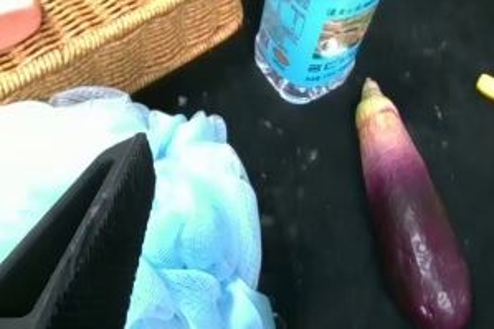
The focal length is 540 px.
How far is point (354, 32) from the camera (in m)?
0.311
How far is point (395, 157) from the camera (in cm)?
31.8
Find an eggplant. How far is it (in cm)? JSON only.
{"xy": [425, 268], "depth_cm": 28.7}
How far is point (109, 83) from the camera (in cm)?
31.4
